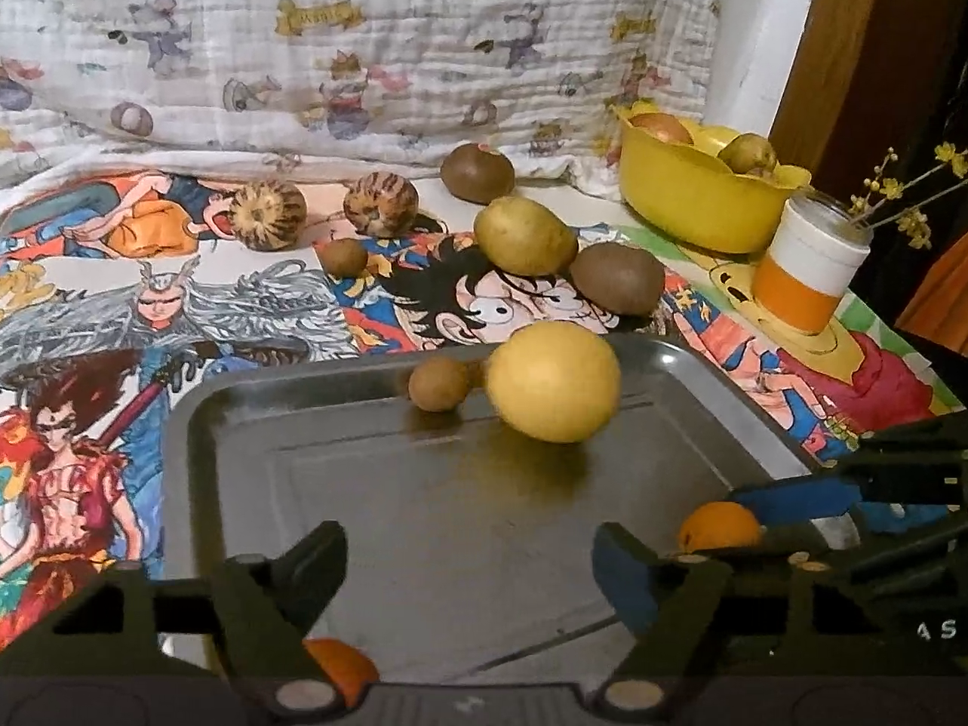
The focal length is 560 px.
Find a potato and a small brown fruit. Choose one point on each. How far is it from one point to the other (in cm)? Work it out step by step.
Potato: pixel (526, 236), depth ≈ 36.1 cm
Small brown fruit: pixel (439, 385), depth ≈ 26.2 cm
Gap in the image plane ≈ 11.4 cm
Depth gap = 36.1 − 26.2 = 9.9 cm
Total distance = √(gap in the image plane² + depth gap²) = √(11.4² + 9.9²) = 15.1 cm
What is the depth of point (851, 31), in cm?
40.0
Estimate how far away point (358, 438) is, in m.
0.25
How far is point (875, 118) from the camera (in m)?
0.46
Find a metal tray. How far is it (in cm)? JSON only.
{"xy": [314, 478], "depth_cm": 22.5}
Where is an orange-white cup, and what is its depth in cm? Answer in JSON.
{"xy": [809, 266], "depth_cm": 38.2}
